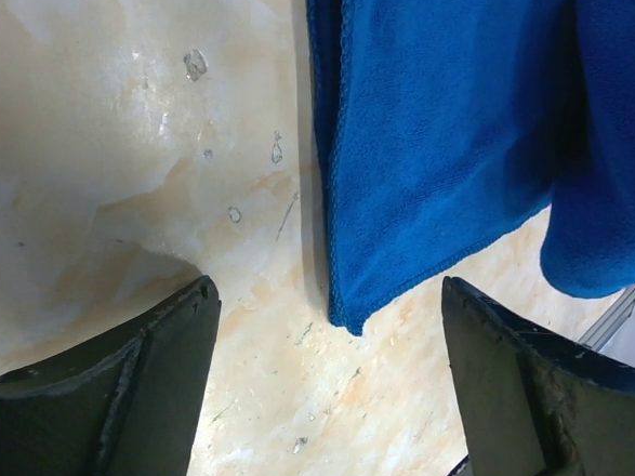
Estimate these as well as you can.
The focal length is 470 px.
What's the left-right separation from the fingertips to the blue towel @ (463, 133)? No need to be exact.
right 6 centimeters
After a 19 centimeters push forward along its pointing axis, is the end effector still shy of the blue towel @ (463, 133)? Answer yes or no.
no
